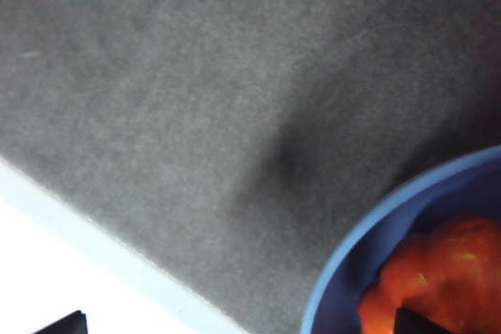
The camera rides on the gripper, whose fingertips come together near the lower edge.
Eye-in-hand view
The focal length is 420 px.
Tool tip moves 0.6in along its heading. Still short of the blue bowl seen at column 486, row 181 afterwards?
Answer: Yes.
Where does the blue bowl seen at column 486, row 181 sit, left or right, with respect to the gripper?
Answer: Right, that's it.
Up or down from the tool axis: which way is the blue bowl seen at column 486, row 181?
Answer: Move the gripper up.
